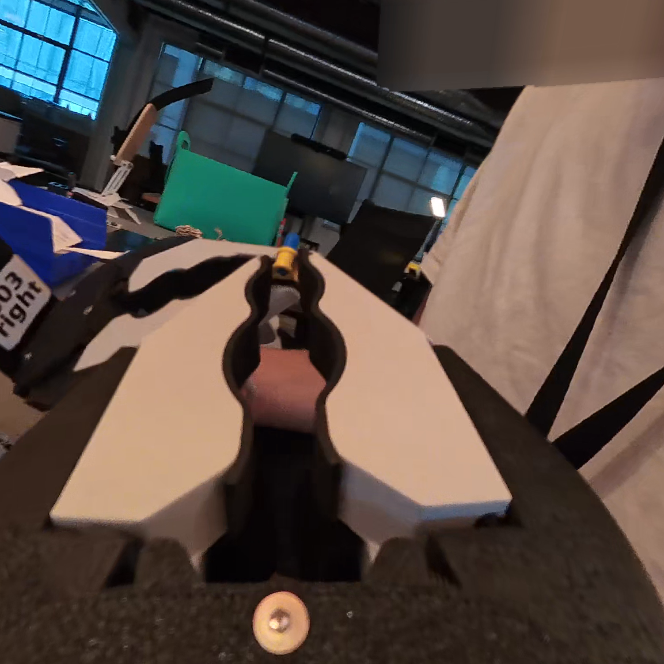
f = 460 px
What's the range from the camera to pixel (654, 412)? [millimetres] 238 mm.
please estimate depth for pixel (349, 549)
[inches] 11.6 in.
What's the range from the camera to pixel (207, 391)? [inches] 3.3 in.
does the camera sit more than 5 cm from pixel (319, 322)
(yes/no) Yes.
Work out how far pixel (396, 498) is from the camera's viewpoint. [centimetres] 6.9 cm.
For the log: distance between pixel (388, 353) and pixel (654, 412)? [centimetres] 20.2 cm.
